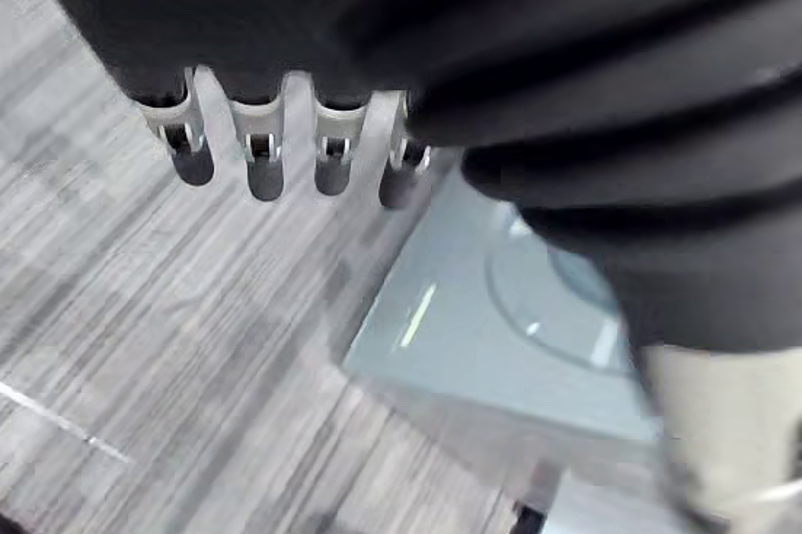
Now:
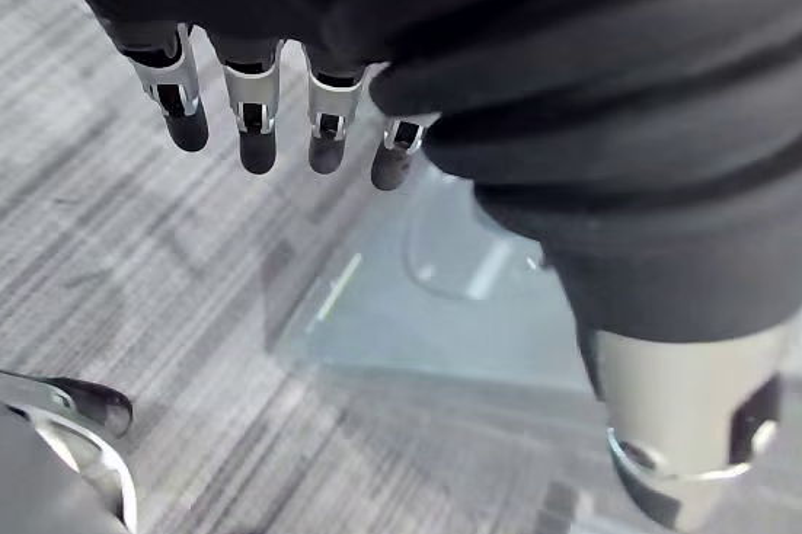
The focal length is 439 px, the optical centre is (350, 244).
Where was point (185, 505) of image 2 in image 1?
[274, 496]
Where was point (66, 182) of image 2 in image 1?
[160, 214]
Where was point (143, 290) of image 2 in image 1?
[231, 313]
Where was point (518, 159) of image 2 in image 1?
on the gripper
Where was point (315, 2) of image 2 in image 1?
on the gripper
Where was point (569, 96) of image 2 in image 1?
on the gripper
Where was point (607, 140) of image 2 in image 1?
on the gripper
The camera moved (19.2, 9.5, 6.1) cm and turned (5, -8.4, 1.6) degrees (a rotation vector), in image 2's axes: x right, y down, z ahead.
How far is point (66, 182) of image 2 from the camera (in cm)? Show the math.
Same point in image 1: (160, 214)
Lens distortion: small
With the camera's turn undone = (160, 214) rotated by (-5, 8.4, -1.6) degrees = (232, 257)
Disparity in x = 232 - 66 = 166 px
Pixels from centre = 232 - 350 = -118 px
Depth = (focal length * move right - pixels from centre * move ahead) / disparity = (439 * 19.2 - (-118) * 6.1) / 166 = (8428.8 - (-719.8)) / 166 = 9148.6 / 166 = 55.1 cm
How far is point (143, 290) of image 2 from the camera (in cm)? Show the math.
Same point in image 1: (231, 313)
Lens distortion: small
With the camera's turn undone = (231, 313) rotated by (-5, 8.4, -1.6) degrees = (299, 353)
Disparity in x = 299 - 143 = 156 px
Pixels from centre = 299 - 350 = -51 px
Depth = (focal length * move right - pixels from centre * move ahead) / disparity = (439 * 19.2 - (-51) * 6.1) / 156 = (8428.8 - (-311.1)) / 156 = 8739.9 / 156 = 56.0 cm
